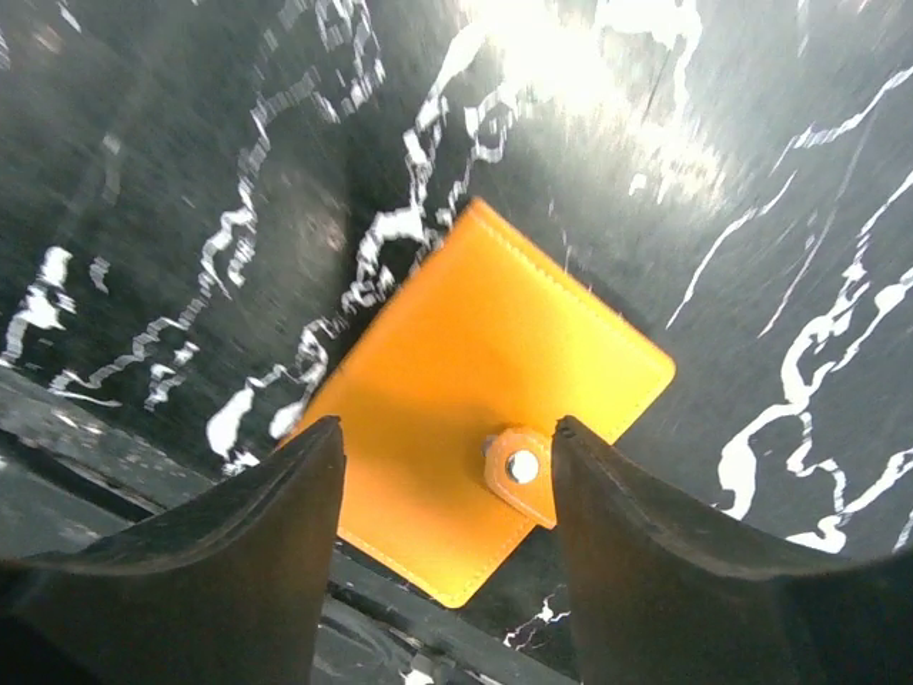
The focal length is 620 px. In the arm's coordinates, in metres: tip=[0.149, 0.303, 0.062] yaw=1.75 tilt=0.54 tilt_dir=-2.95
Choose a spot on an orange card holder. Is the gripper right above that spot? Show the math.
Orange card holder: pixel (495, 350)
Going straight down, the gripper lands at: (446, 386)
Gap right in the image: about 0.014 m
Gap up in the image: about 0.010 m
Image right, in the arm's axes = (cos(yaw), sin(yaw)) = (cos(1.75), sin(1.75)) = (-0.178, 0.984)
Image up, in the arm's axes = (-sin(yaw), cos(yaw)) = (-0.984, -0.178)
Move = gap right * image right + gap up * image up = 0.014 * (-0.178, 0.984) + 0.010 * (-0.984, -0.178) = (-0.012, 0.012) m
Goal = tip + move = (0.149, 0.303) + (-0.012, 0.012) = (0.137, 0.315) m
Distance to move = sqrt((-0.012)^2 + 0.012^2) = 0.017 m
Lined up (within 0.02 m)? 0.017 < 0.02, so yes
